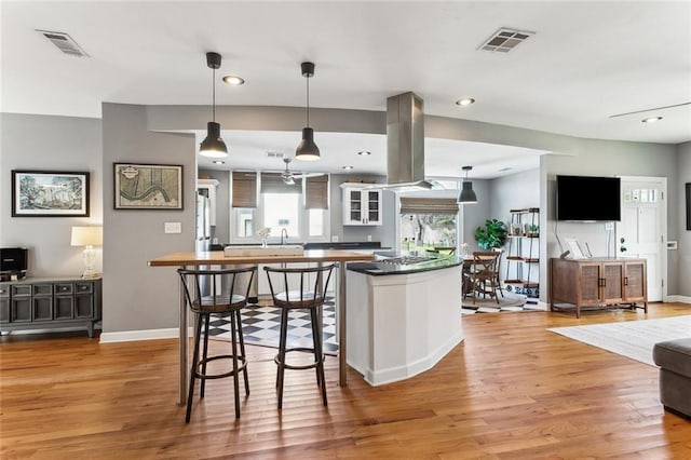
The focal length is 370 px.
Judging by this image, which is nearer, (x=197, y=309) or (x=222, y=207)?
(x=197, y=309)

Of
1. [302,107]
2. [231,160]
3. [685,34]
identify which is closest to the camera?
[685,34]

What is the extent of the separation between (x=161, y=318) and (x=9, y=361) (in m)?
1.31

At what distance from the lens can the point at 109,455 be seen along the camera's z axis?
2.01 metres

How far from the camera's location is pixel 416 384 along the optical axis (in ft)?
9.47

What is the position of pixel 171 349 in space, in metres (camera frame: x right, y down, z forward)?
(-1.79, 1.22, 3.76)

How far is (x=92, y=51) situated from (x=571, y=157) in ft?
20.0

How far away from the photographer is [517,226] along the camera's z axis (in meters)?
7.25

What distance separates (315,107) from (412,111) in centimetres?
113

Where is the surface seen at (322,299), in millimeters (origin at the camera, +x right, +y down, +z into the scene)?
(-170, 511, 2691)

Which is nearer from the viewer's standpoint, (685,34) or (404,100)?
(685,34)

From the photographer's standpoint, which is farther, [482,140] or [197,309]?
[482,140]

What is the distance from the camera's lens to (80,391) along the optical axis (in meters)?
2.79

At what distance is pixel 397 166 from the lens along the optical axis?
3.85 metres

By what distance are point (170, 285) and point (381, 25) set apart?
11.3 feet

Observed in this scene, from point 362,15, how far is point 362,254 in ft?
5.32

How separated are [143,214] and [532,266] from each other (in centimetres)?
658

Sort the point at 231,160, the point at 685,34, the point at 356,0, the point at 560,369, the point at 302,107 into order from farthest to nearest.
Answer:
the point at 231,160
the point at 302,107
the point at 560,369
the point at 685,34
the point at 356,0

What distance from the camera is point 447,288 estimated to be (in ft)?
12.0

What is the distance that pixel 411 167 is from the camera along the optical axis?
376 centimetres

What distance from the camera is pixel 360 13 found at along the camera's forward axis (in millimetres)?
2367

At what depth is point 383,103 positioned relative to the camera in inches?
158

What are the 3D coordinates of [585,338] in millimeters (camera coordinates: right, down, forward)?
(2678, 1210, 4090)
